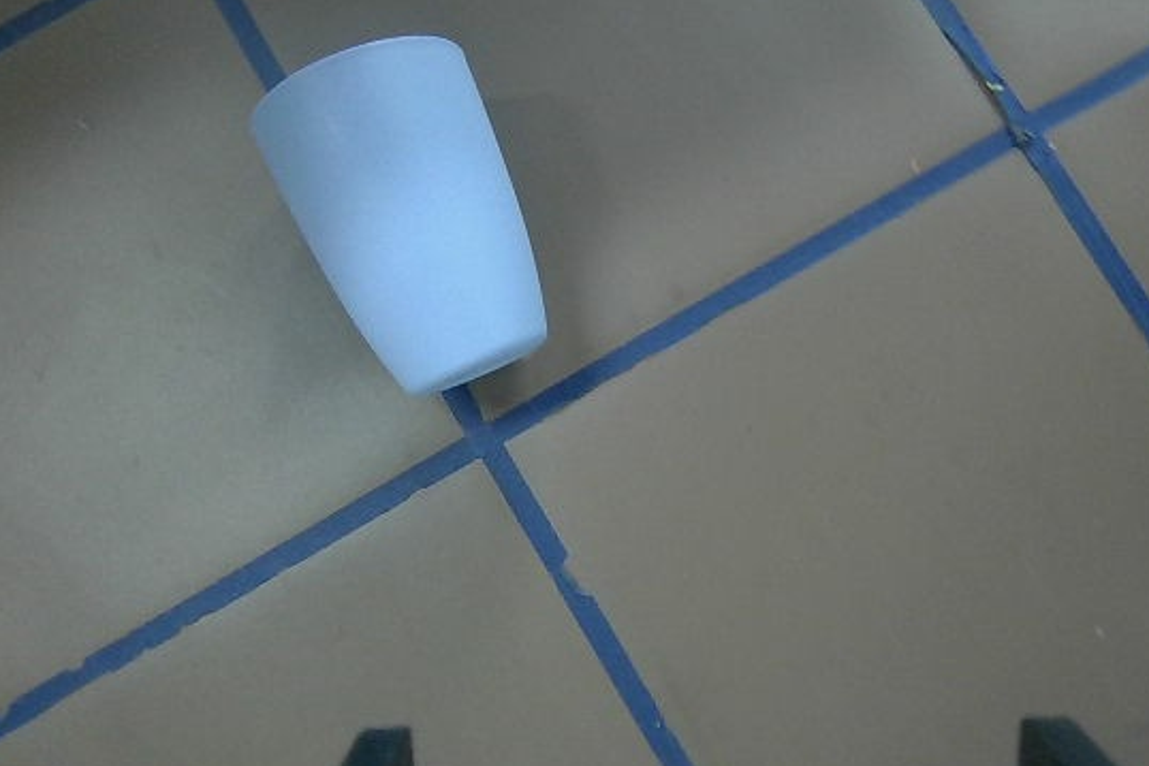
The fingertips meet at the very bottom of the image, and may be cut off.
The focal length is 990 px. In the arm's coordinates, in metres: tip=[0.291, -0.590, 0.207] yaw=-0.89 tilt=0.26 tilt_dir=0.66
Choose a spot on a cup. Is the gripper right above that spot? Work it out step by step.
Cup: at (379, 146)
Where the gripper would land: (674, 633)
Error right in the image ≈ -0.092 m
Error up in the image ≈ 0.160 m
Image right, in the arm's axes = (cos(yaw), sin(yaw)) = (cos(-0.89), sin(-0.89)) = (0.629, -0.777)
Image up, in the arm's axes = (-sin(yaw), cos(yaw)) = (0.777, 0.629)
Move = error right · image right + error up · image up = -0.092 · (0.629, -0.777) + 0.160 · (0.777, 0.629) = (0.066, 0.172) m
Target = tip + move = (0.291, -0.590) + (0.066, 0.172) = (0.357, -0.418) m
Distance to move = √(0.066² + 0.172²) = 0.184 m
Lined up (within 0.02 m)? 0.184 ≥ 0.02, so no
